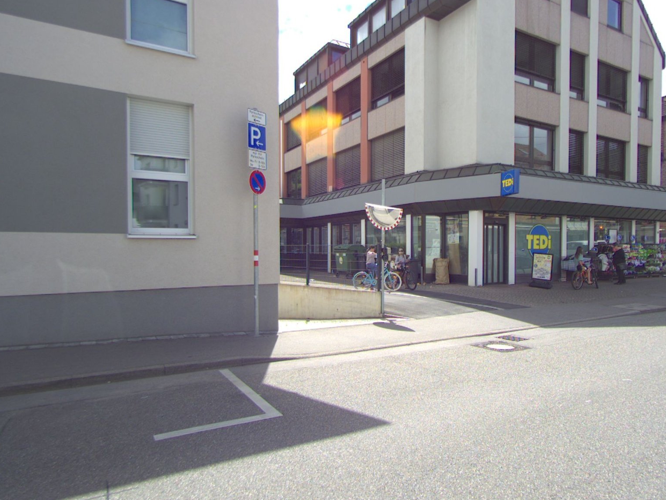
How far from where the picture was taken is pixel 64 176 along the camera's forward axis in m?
6.36

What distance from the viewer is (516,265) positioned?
1571 cm

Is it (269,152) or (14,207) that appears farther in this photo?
(269,152)

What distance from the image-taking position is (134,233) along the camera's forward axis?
6843 millimetres

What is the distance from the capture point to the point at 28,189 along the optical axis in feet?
20.2

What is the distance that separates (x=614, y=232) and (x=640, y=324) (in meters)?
11.7

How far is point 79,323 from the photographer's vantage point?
652cm

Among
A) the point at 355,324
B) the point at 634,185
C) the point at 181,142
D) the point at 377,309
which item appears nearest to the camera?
the point at 181,142

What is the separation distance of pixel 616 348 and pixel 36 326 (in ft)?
28.7

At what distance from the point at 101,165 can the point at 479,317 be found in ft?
25.6

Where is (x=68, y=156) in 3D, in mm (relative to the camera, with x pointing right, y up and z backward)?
(-3903, 1317, -6412)

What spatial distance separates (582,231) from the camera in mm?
17628

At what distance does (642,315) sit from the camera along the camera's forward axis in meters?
9.92

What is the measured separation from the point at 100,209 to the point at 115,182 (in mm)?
444

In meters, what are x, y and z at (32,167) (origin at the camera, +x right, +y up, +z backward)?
(-4.27, 1.12, -6.18)

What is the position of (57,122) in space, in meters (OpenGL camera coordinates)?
(-4.06, 1.80, -6.41)

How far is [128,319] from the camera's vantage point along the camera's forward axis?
679 cm

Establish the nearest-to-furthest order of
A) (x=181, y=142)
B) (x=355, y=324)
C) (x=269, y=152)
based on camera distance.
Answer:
(x=181, y=142) < (x=269, y=152) < (x=355, y=324)

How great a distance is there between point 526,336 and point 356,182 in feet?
42.6

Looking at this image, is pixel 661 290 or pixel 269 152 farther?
pixel 661 290

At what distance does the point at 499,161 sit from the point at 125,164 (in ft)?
37.7

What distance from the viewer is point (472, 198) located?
14351 mm

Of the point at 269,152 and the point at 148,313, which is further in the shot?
the point at 269,152
